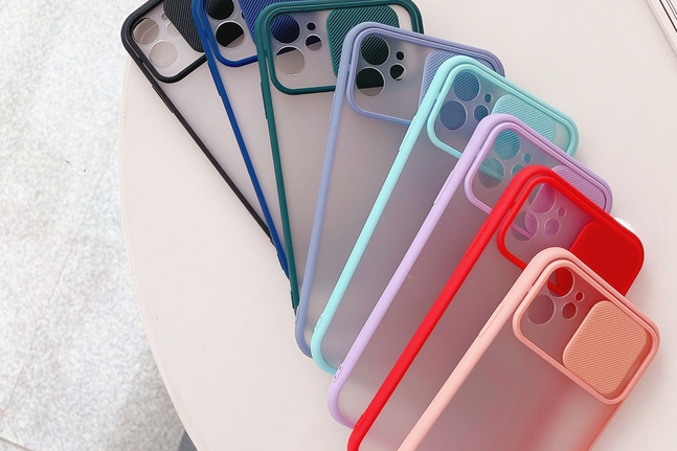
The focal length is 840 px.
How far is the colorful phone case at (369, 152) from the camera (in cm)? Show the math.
Edge pixels: (493, 54), (296, 341)
True span ≈ 16.1 cm
Span in pixels = √((493 − 296)² + (341 − 54)²) = 348 px
Distance from the camera = focal length × true span / span in pixels = 840 × 16.1 / 348 = 38.9 cm
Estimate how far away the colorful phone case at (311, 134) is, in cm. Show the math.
Edge pixels: (420, 14), (292, 301)
True span ≈ 14.7 cm
Span in pixels = √((420 − 292)² + (301 − 14)²) = 314 px
Distance from the camera = focal length × true span / span in pixels = 840 × 14.7 / 314 = 39.3 cm
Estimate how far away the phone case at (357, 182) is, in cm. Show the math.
Edge pixels: (496, 56), (299, 345)
True span ≈ 16.2 cm
Span in pixels = √((496 − 299)² + (345 − 56)²) = 350 px
Distance from the camera = focal length × true span / span in pixels = 840 × 16.2 / 350 = 38.9 cm
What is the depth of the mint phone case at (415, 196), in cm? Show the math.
Edge pixels: (310, 354), (567, 117)
True span ≈ 16.0 cm
Span in pixels = √((567 − 310)² + (354 − 117)²) = 350 px
Distance from the camera = focal length × true span / span in pixels = 840 × 16.0 / 350 = 38.4 cm
